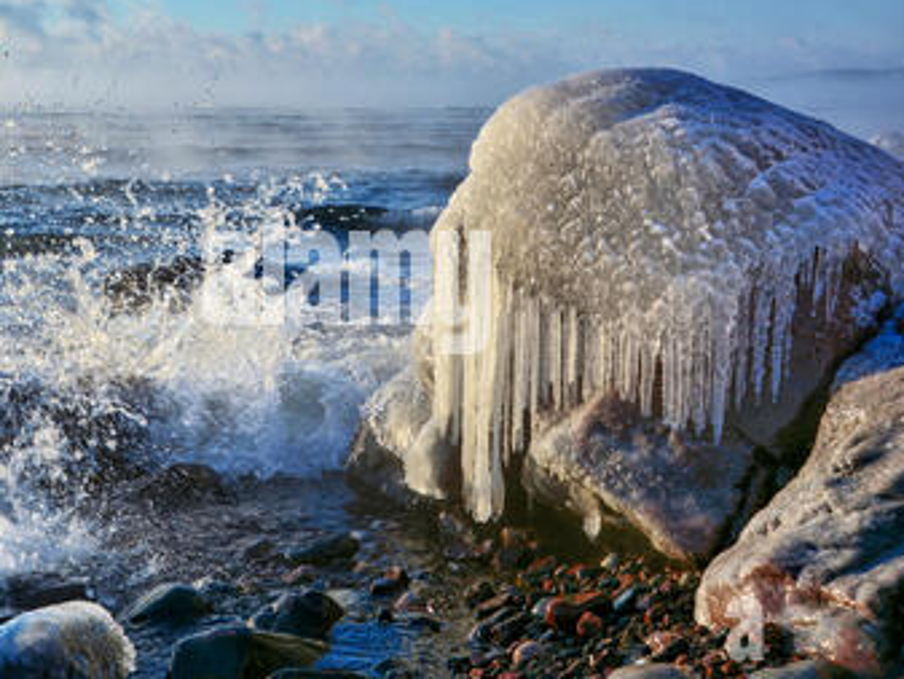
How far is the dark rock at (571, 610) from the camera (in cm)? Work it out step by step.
Edges: (542, 616), (609, 609)
Actual size ~ 30.3 cm
Size in pixels = sqrt((609 - 542)**2 + (616 - 609)**2) = 67 px
Focal length ~ 1110 px
Depth = focal length * actual size / size in pixels = 1110 * 30.3 / 67 = 502.0 cm
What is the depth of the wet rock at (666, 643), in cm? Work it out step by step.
Edges: (645, 644), (688, 644)
Actual size ~ 18.0 cm
Size in pixels = 688 - 645 = 43 px
Depth = focal length * actual size / size in pixels = 1110 * 18.0 / 43 = 464.7 cm
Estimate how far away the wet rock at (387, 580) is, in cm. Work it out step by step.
Edges: (371, 595), (406, 572)
Actual size ~ 22.2 cm
Size in pixels = sqrt((406 - 371)**2 + (595 - 572)**2) = 42 px
Depth = focal length * actual size / size in pixels = 1110 * 22.2 / 42 = 586.7 cm
